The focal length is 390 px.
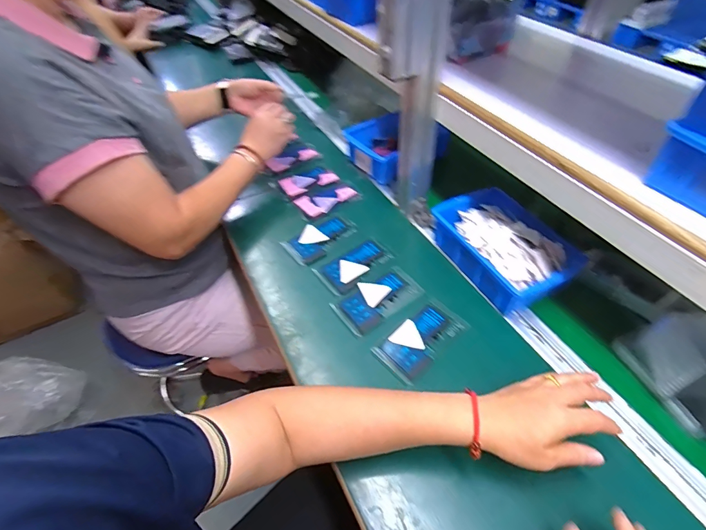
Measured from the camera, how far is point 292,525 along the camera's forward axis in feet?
1.63

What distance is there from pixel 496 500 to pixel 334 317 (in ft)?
0.96

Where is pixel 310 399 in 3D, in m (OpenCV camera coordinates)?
(-0.044, 0.139, 0.399)

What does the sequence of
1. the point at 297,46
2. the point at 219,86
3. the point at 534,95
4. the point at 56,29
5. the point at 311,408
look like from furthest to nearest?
the point at 297,46
the point at 219,86
the point at 534,95
the point at 56,29
the point at 311,408

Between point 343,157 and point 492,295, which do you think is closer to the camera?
point 492,295

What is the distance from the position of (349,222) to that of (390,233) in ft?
0.25

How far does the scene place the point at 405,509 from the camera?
1.324 ft

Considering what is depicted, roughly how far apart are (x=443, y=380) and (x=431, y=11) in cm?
45.5

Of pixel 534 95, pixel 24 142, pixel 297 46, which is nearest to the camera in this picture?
pixel 24 142

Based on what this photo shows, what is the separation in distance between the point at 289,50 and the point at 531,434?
46.70 inches

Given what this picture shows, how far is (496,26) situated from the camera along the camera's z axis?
58.4 centimetres

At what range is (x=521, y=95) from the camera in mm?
665

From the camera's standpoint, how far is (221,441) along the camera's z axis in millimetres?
322

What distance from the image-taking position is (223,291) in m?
0.77

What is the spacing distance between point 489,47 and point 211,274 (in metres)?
0.62

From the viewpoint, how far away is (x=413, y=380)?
494 mm

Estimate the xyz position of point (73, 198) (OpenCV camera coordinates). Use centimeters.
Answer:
(-34.7, -8.3, 48.0)

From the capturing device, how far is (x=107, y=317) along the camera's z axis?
0.71m

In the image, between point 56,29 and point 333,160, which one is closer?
point 56,29

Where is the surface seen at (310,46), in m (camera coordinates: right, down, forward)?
(-0.126, -0.643, 1.140)

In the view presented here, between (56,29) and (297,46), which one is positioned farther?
(297,46)

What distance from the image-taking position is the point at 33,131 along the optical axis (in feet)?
1.40

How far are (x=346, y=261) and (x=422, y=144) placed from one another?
0.725 feet
